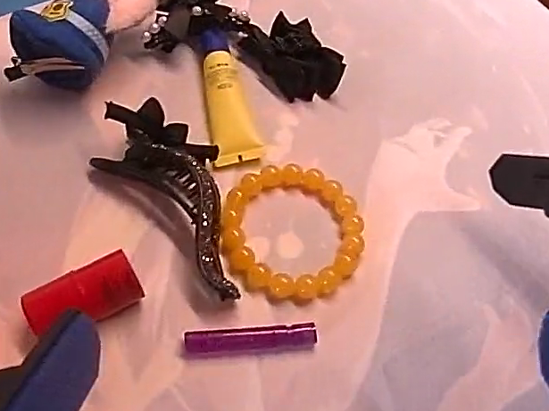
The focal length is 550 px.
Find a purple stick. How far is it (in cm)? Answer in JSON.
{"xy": [245, 340], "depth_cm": 23.3}
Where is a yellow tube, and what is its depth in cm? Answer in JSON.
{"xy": [230, 122], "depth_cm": 30.5}
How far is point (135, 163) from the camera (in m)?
0.272
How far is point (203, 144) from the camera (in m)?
0.306
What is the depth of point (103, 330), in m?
0.230
